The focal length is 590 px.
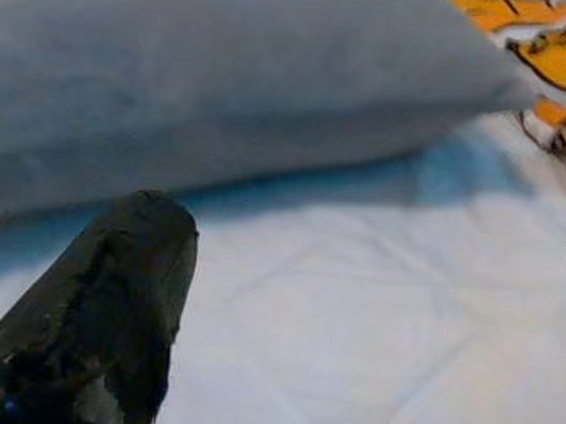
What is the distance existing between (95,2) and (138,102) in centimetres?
7.1

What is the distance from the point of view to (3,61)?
0.333 metres

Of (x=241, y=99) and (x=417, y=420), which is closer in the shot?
(x=417, y=420)

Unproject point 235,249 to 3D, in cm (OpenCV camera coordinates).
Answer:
(-2.8, 2.2, 36.6)

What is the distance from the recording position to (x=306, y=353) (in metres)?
0.300

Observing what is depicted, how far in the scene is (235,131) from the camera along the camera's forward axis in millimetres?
350

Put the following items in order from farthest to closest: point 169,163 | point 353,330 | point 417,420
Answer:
point 169,163 → point 353,330 → point 417,420

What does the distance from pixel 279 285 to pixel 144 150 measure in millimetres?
111

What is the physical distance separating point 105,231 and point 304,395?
0.711 ft

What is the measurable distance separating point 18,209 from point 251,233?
0.465ft

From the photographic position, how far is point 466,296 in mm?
312

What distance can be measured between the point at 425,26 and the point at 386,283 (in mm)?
158

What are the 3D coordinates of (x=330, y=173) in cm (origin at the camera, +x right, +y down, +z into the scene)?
(3.3, -2.7, 41.4)

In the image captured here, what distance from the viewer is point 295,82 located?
332mm

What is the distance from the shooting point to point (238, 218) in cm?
38.7

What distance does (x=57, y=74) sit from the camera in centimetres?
33.3

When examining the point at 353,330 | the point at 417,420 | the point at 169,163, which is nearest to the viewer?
the point at 417,420

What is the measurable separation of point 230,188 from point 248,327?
125mm

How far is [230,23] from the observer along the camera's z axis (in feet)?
1.110

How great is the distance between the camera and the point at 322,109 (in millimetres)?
340

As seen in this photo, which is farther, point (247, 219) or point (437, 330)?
point (247, 219)

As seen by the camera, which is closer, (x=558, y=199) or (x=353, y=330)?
(x=353, y=330)

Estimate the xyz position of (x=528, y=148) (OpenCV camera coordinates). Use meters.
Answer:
(0.184, -0.047, 0.425)
